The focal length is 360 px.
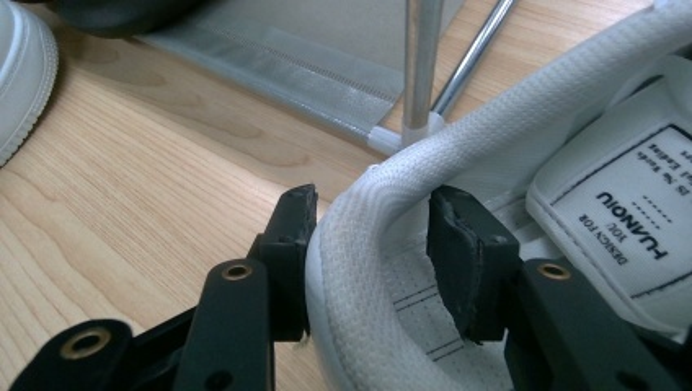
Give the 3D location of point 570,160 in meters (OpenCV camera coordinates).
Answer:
(0.077, -0.012, 0.120)

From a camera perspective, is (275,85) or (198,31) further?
(198,31)

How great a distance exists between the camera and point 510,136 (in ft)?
0.293

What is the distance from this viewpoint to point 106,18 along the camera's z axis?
0.702ft

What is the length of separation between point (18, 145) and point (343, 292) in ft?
0.864

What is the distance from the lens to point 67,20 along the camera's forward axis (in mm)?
221

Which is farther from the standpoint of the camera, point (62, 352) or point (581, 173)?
point (581, 173)

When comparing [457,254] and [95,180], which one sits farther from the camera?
[95,180]

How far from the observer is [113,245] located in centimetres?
18.7

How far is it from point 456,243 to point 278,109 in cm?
14.9

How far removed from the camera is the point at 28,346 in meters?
0.174

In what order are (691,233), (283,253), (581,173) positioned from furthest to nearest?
1. (581,173)
2. (691,233)
3. (283,253)

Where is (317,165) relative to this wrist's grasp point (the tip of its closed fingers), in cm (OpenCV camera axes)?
(-2.3, -2.4, 7.2)

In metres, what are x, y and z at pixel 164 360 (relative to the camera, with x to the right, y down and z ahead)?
(-0.033, 0.030, 0.064)

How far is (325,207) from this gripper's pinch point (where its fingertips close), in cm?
6.4

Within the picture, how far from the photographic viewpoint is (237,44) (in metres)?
0.219

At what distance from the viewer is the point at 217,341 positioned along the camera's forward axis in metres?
0.054

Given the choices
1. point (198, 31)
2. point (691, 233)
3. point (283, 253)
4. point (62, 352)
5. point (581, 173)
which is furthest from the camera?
point (198, 31)

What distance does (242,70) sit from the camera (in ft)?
0.686

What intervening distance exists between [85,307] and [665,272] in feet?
0.775

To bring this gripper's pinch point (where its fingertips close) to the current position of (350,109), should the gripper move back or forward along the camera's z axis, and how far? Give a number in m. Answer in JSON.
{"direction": "forward", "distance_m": 0.074}

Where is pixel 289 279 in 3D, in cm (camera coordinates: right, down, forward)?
(-1.2, 1.8, 7.5)

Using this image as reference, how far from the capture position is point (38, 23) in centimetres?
22.9

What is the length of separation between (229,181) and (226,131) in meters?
0.033

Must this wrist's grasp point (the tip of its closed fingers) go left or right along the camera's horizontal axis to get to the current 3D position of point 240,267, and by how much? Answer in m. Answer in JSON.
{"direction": "left", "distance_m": 0.030}

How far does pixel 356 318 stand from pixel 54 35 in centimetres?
32.6

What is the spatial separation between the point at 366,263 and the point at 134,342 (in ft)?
0.149
